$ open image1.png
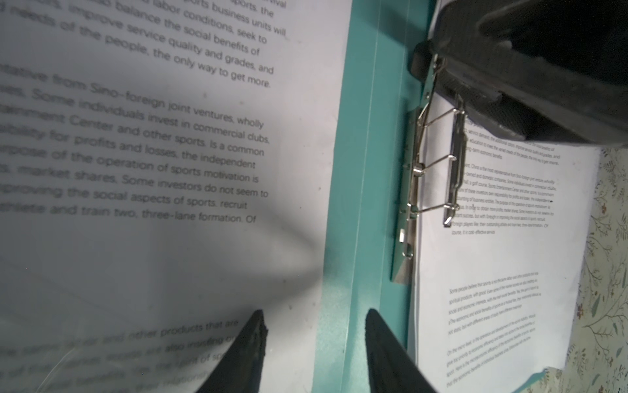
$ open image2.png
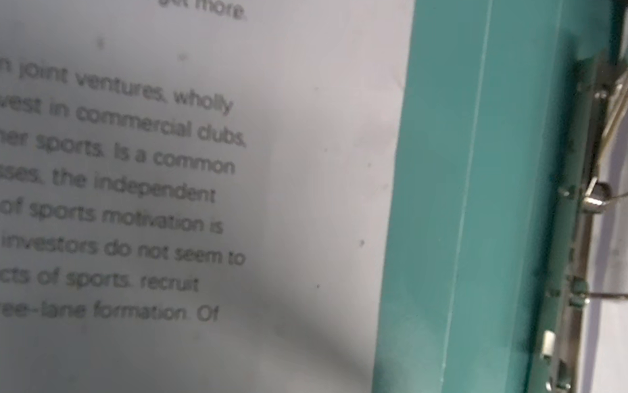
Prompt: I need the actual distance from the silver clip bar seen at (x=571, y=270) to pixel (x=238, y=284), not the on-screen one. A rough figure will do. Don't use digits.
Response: Ninety millimetres

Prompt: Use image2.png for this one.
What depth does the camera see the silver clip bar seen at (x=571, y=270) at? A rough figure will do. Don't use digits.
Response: One hundred nineteen millimetres

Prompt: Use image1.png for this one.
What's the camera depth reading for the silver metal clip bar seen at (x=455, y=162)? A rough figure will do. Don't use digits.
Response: One hundred thirty millimetres

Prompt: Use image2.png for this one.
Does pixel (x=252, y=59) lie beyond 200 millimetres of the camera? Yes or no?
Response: No

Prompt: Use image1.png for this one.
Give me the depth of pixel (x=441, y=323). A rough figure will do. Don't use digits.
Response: One hundred fifty-four millimetres

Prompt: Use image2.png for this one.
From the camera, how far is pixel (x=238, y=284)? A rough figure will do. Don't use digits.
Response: Ninety-six millimetres

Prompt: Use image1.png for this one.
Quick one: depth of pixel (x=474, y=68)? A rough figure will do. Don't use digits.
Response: Eighty-eight millimetres

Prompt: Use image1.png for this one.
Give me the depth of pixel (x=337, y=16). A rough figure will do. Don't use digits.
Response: One hundred nine millimetres

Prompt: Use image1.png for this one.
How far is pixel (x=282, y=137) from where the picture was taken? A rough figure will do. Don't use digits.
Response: One hundred one millimetres

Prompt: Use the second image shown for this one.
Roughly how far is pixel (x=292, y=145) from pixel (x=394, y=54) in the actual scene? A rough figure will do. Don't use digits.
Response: Thirty-three millimetres

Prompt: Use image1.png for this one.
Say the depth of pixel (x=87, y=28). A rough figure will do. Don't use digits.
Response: Seventy-three millimetres

